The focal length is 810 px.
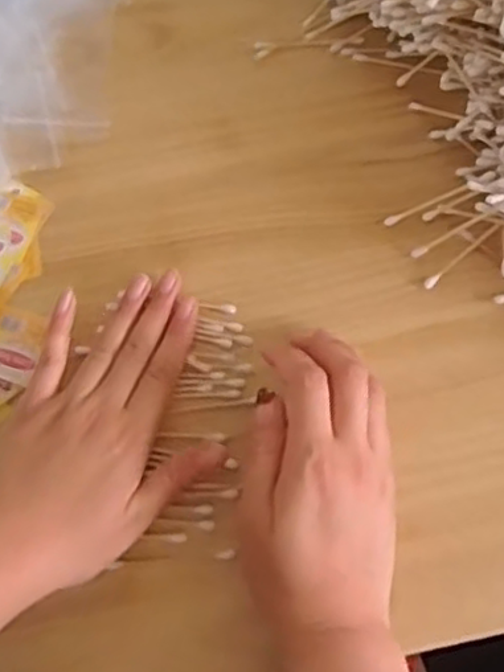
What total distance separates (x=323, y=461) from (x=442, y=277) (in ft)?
0.461

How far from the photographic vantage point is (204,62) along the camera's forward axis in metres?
0.524

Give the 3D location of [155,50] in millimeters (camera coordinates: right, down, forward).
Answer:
(-65, -191, 527)

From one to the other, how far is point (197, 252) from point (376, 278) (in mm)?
111

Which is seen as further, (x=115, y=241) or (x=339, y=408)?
(x=115, y=241)

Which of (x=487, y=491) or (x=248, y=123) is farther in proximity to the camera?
(x=248, y=123)

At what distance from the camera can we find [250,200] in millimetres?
508

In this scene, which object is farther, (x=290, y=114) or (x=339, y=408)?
(x=290, y=114)

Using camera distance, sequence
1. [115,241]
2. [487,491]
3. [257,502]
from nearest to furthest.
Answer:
[257,502]
[487,491]
[115,241]

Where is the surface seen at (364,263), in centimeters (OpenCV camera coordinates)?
(6.8, -4.4, 49.0)

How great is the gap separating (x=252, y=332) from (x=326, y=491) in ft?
0.377

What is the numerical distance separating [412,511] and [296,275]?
0.148 meters

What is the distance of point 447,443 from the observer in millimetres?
459

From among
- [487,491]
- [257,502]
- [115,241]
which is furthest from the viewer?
[115,241]

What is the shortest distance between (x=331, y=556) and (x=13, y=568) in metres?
0.147

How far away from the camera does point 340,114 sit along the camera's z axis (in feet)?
1.676

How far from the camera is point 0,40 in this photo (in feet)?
1.704

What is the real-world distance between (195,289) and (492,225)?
7.14 inches

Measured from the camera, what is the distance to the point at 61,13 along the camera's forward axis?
0.530 metres

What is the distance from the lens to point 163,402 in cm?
46.2

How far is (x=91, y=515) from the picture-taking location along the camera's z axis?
42.0cm

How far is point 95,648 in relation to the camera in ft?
1.496

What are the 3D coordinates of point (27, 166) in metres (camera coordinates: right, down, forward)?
(-0.143, -0.108, 0.512)
